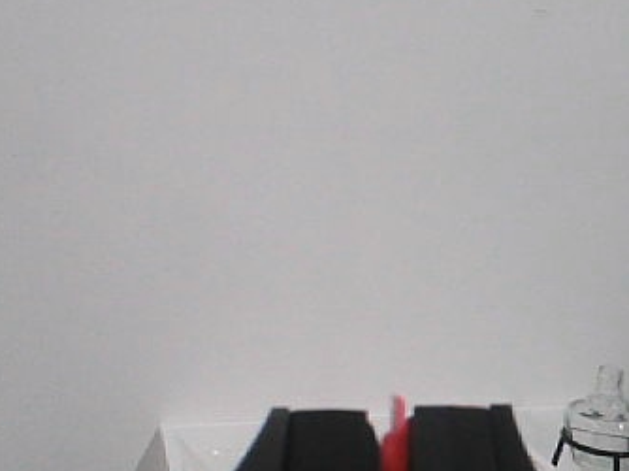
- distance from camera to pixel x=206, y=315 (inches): 34.3
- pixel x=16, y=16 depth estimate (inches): 31.4
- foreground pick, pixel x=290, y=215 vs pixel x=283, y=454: pixel x=283, y=454
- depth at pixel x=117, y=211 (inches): 33.0
